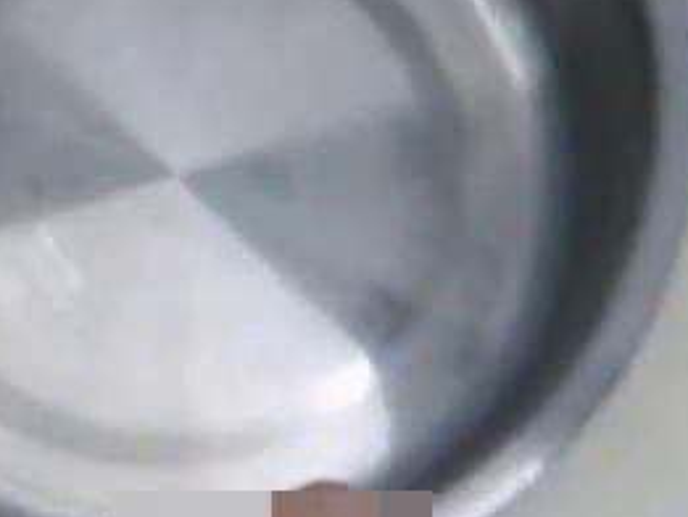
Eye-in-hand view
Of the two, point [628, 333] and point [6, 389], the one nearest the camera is point [628, 333].
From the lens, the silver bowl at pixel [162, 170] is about 26.0 centimeters away.
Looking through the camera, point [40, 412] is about 24.6 centimeters away.
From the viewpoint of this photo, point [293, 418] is 24.8 centimeters away.
